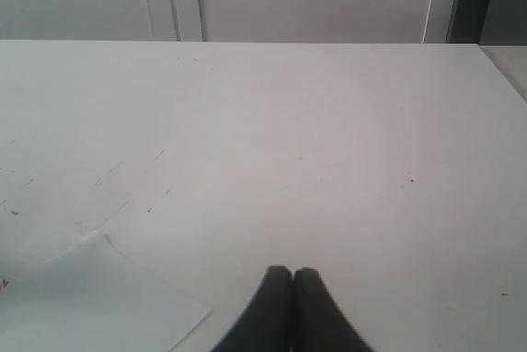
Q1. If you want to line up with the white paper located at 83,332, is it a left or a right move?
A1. Left

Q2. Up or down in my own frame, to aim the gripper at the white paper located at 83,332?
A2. Down

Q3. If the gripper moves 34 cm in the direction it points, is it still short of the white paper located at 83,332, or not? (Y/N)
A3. N

